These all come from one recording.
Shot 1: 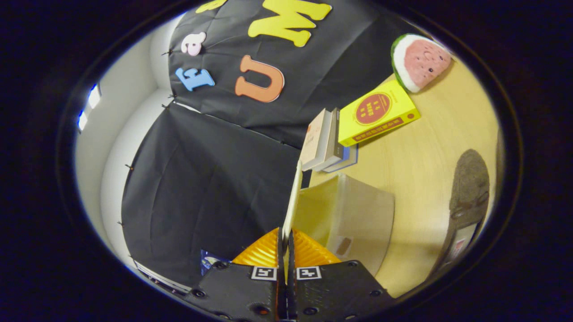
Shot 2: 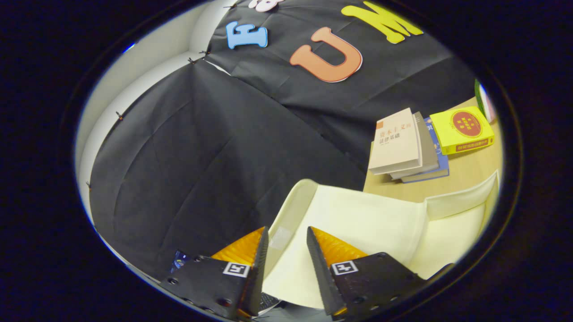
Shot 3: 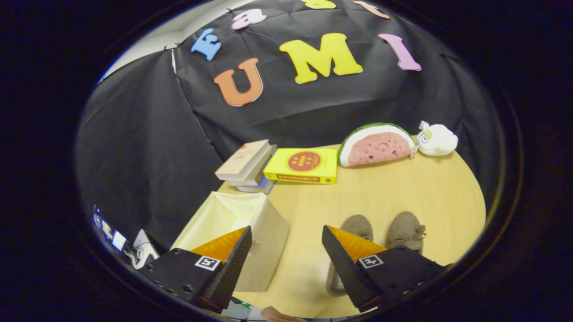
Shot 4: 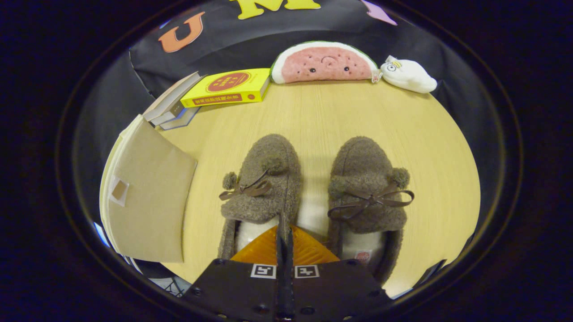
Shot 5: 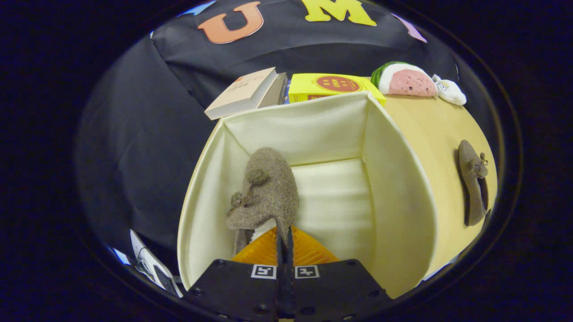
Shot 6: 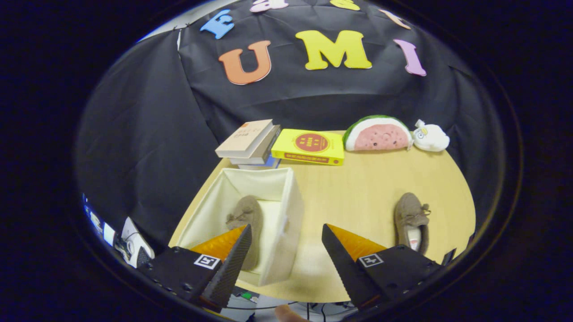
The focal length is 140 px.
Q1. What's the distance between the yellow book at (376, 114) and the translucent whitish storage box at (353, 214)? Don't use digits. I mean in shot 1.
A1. Thirty-two centimetres.

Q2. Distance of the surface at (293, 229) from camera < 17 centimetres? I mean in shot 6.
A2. Nope.

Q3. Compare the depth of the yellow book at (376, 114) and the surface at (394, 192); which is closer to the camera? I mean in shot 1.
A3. The surface at (394, 192).

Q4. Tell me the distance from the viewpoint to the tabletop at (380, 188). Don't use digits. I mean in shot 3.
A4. Thirty-eight centimetres.

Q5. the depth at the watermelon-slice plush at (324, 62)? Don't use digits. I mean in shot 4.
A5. Twenty-seven centimetres.

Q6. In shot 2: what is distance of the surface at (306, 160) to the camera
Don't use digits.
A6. Eighty-one centimetres.

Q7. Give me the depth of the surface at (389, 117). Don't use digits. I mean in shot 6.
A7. Forty-six centimetres.

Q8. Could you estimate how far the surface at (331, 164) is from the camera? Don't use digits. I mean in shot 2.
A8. Eighty-six centimetres.

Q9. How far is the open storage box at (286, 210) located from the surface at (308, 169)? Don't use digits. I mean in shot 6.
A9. Thirty centimetres.

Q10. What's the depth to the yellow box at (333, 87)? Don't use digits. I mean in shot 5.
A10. Thirty-three centimetres.

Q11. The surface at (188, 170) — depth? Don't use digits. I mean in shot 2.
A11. Fifty-eight centimetres.

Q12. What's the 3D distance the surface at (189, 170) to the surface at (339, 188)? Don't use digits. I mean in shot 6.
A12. Ninety-seven centimetres.

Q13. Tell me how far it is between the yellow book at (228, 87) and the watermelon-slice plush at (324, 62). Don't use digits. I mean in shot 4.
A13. Twenty-six centimetres.

